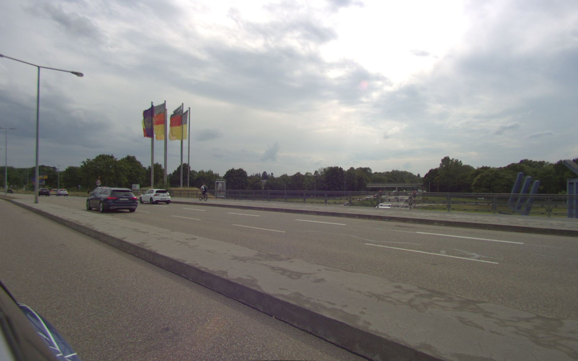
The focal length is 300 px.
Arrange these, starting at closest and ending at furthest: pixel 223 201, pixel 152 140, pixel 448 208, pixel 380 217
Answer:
1. pixel 380 217
2. pixel 448 208
3. pixel 223 201
4. pixel 152 140

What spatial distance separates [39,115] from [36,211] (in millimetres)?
10114

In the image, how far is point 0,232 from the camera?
399 inches

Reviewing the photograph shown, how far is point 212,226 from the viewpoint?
37.7ft

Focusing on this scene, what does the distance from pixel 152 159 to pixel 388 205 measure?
205 ft

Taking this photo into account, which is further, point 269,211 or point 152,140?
point 152,140

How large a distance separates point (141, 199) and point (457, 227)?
15.7 metres

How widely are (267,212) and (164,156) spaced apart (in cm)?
5139

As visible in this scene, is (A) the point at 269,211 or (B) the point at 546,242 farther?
(A) the point at 269,211

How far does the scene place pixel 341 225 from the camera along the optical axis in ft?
42.2

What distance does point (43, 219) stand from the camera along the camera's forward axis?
13700 mm

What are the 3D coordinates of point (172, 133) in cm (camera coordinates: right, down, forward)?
(-2450, -983, 6585)

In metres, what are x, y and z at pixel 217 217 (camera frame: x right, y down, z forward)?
(-3.59, 1.98, 16.03)

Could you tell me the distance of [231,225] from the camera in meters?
12.4

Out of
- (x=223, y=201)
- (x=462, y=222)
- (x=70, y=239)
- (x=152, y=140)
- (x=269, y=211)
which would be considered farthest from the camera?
(x=152, y=140)

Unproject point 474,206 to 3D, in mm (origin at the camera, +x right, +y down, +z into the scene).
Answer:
(10338, 1446, 16312)

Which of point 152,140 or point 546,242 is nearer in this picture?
point 546,242

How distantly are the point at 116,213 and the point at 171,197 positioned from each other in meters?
10.7

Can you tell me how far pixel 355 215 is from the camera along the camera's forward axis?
1631cm

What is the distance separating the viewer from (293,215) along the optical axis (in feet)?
59.4

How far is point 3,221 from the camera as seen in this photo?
518 inches

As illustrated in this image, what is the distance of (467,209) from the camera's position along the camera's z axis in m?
16.6

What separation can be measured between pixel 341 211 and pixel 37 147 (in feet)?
74.6
